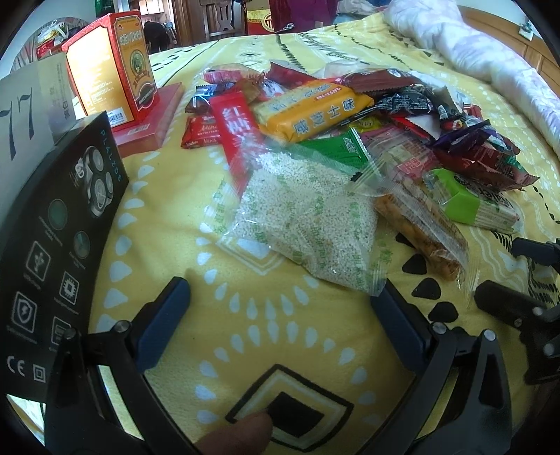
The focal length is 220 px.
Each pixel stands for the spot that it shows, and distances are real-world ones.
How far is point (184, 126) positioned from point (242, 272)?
0.553 feet

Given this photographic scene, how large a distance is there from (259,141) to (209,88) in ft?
0.468

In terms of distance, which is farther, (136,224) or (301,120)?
(301,120)

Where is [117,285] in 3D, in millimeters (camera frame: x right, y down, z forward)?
(-91, 36, 94)

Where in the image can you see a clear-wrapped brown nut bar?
(420, 228)

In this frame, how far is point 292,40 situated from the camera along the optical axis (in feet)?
1.800

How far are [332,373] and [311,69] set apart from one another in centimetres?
41.7

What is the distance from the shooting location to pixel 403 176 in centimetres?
11.4

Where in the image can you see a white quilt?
[490,59]

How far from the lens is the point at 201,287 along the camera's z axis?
9.8 centimetres

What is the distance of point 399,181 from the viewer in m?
0.109

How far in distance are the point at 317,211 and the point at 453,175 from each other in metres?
0.114

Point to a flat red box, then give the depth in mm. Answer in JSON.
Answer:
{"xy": [153, 116], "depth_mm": 194}

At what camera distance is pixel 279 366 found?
0.075 metres

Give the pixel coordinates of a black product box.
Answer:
(59,245)

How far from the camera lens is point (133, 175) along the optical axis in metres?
0.152

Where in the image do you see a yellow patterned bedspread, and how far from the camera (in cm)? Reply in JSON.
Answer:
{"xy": [280, 332], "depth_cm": 8.4}

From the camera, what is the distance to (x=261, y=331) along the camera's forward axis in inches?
3.32

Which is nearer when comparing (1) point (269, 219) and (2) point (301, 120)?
(1) point (269, 219)

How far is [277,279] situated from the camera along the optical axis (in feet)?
0.331

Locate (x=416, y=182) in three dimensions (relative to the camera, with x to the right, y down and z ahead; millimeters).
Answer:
(95, -27, 122)

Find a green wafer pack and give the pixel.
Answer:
(480, 203)

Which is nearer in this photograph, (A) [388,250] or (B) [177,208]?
(A) [388,250]
